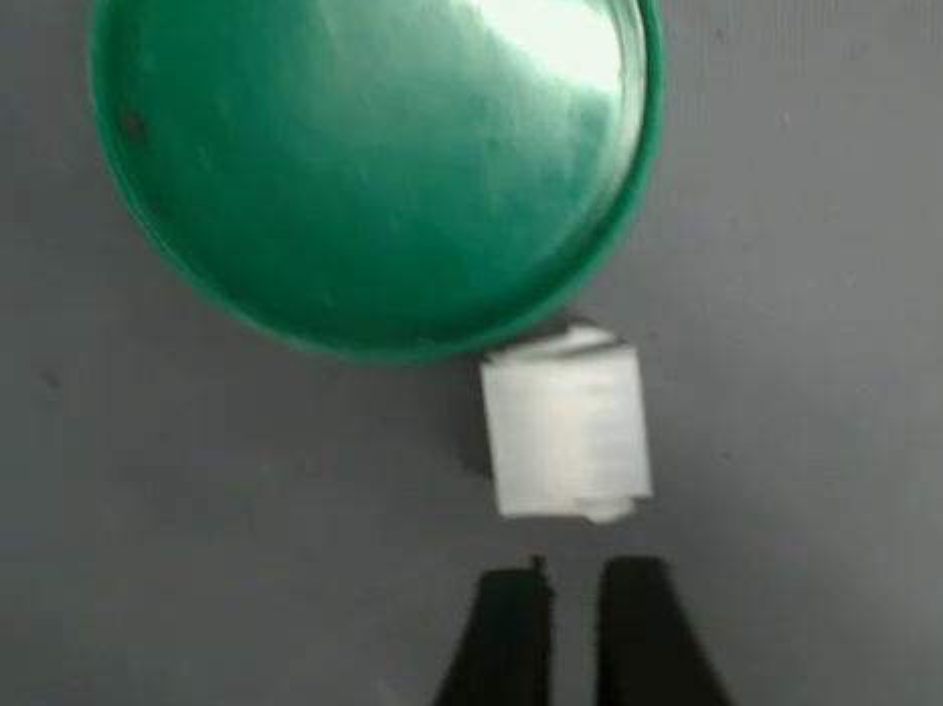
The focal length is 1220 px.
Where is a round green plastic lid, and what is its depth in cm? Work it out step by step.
Location: (375, 47)
Opposite edges: (92, 96), (660, 96)
Apparent span = 660 - 92 = 568 px
Actual span ≈ 8.9 cm
Depth = focal length * actual span / apparent span = 1220 * 8.9 / 568 = 19.1 cm
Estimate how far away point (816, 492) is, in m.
0.204
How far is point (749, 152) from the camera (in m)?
0.195
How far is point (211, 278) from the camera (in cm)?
20.0
